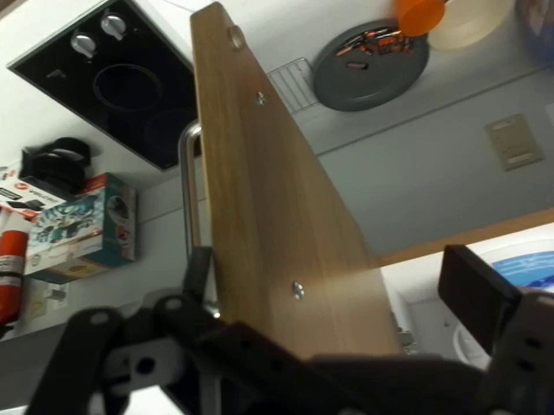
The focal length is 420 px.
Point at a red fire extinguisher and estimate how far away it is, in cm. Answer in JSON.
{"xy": [7, 302], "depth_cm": 120.9}
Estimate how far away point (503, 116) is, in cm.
88.9
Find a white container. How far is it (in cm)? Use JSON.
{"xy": [546, 271], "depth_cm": 51.9}
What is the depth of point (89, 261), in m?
1.119
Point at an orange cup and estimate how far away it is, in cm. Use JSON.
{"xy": [416, 18], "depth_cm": 73.6}
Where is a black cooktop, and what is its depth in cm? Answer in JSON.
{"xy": [125, 86], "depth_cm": 87.8}
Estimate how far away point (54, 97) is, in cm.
88.5
